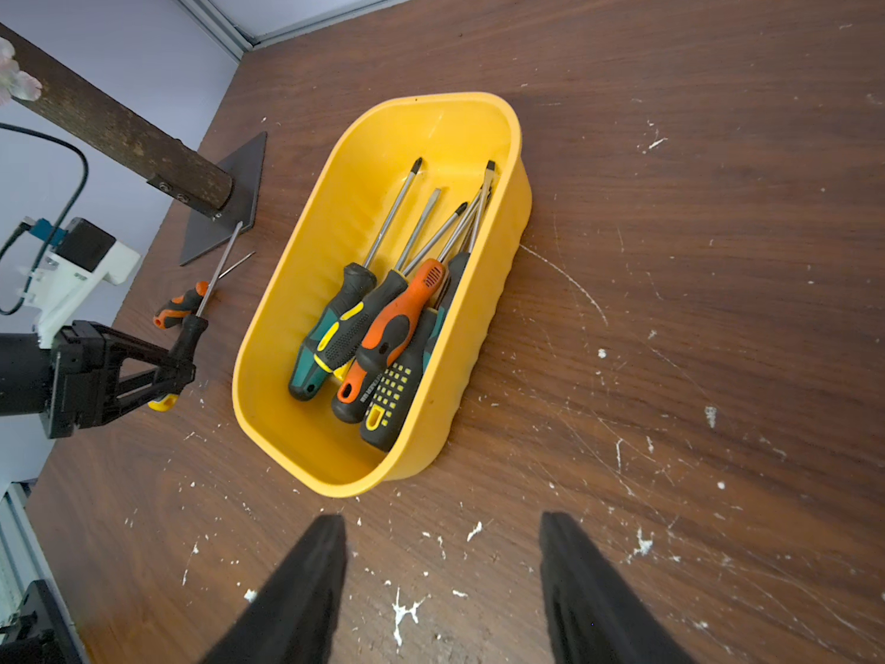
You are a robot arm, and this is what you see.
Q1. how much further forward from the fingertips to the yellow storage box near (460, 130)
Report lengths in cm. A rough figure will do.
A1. 26 cm

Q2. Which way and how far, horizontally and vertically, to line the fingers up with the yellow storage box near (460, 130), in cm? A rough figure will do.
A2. Right 2 cm / up 7 cm

